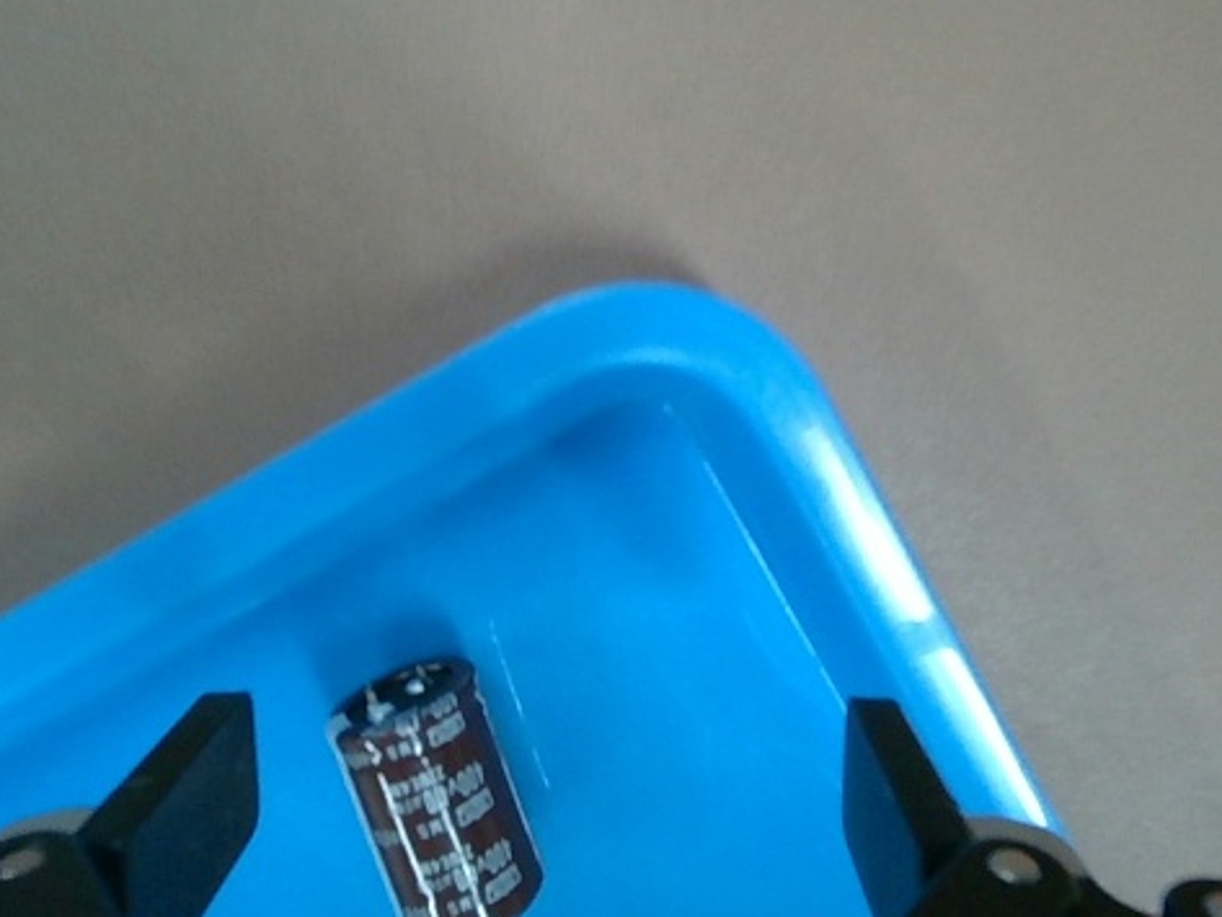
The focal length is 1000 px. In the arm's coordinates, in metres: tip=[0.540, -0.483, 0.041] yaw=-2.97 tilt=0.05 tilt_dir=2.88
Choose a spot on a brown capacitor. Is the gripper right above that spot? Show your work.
Brown capacitor: pixel (412, 737)
Where the gripper would land: (554, 656)
Gap right in the picture ≈ -0.026 m
Gap up in the picture ≈ -0.004 m
Picture right, in the arm's axes = (cos(yaw), sin(yaw)) = (cos(-2.97), sin(-2.97)) = (-0.985, -0.171)
Picture up, in the arm's axes = (-sin(yaw), cos(yaw)) = (0.171, -0.985)
Move = gap right × picture right + gap up × picture up = -0.026 × (-0.985, -0.171) + (-0.004) × (0.171, -0.985) = (0.025, 0.008) m
Goal = tip + move = (0.540, -0.483) + (0.025, 0.008) = (0.565, -0.475) m
Distance to move = √(0.025² + 0.008²) = 0.026 m
Lined up (within 0.02 m)? 0.026 ≥ 0.02, so no
